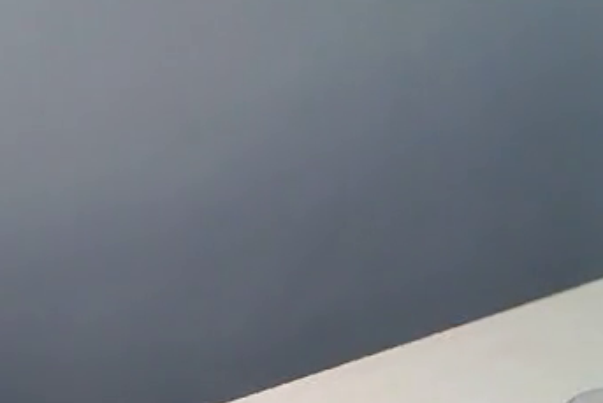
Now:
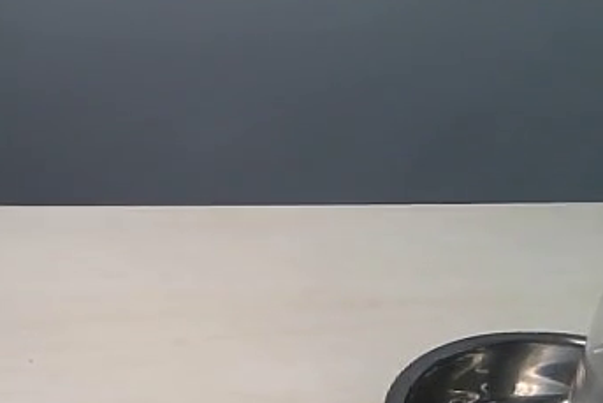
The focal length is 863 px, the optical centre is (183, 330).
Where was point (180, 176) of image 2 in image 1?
[69, 357]
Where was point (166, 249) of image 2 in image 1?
out of view
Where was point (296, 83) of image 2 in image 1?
[157, 243]
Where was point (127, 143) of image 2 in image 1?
[7, 343]
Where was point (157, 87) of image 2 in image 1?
[22, 285]
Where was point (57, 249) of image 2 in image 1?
out of view
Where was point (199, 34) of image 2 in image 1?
[50, 227]
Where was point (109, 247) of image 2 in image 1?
out of view
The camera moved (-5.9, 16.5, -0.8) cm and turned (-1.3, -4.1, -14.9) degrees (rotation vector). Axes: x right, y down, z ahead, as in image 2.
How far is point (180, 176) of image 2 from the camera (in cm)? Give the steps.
Same point in image 1: (69, 357)
Lens distortion: small
Without the rotation = (69, 357) rotated by (1.3, 4.1, 14.9) degrees = (130, 315)
Disparity in y = 315 − 176 = 139 px
Pixels from centre = 315 − 330 = -15 px
Depth = (focal length × move down − pixels from centre × move ahead) / disparity = (863 × 16.5 − (-15) × (-0.8)) / 139 = (14239.5 − 12) / 139 = 14227.5 / 139 = 102.4 cm
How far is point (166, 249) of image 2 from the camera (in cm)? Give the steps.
Same point in image 1: out of view, so can't triangulate
Depth by eye ≈ 64.5 cm
